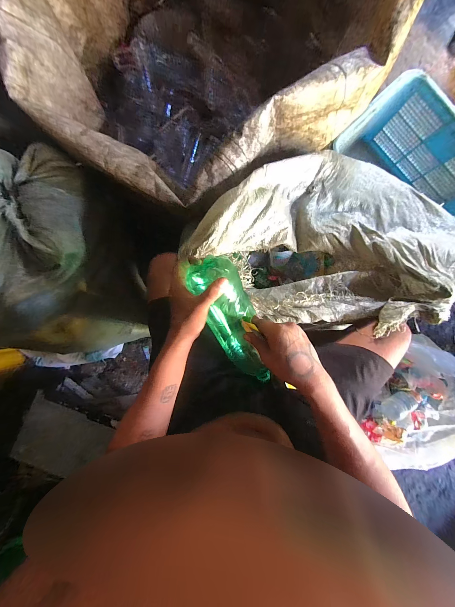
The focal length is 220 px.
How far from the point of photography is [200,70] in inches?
35.44

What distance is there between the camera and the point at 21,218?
614 millimetres

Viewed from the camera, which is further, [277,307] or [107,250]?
[107,250]

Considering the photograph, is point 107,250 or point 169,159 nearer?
point 107,250

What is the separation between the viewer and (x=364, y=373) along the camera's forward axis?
0.502m

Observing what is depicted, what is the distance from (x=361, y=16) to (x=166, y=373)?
928mm

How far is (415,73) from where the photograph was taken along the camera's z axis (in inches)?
27.83

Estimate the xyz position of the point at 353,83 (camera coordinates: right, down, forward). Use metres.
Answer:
(0.293, -0.511, 0.520)

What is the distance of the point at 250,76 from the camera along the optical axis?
0.870 m

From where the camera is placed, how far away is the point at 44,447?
2.785 feet

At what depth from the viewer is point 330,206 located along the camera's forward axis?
618mm

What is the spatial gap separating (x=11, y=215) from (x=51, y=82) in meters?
0.381

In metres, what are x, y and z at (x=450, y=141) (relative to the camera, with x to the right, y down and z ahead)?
(0.751, -0.543, 0.752)

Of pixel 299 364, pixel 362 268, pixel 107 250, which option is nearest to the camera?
pixel 299 364

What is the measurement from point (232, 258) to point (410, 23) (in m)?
0.635

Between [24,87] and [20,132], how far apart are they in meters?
0.441

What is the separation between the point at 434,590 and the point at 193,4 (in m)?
1.656

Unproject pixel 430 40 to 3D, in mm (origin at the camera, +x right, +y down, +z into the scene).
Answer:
(907, -1174, 998)

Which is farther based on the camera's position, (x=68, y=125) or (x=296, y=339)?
(x=68, y=125)

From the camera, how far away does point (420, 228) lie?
1.893 feet

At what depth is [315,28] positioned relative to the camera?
0.784m

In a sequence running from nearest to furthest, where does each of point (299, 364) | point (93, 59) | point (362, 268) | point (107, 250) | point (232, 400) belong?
point (299, 364), point (232, 400), point (362, 268), point (107, 250), point (93, 59)

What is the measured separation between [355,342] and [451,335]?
0.823m
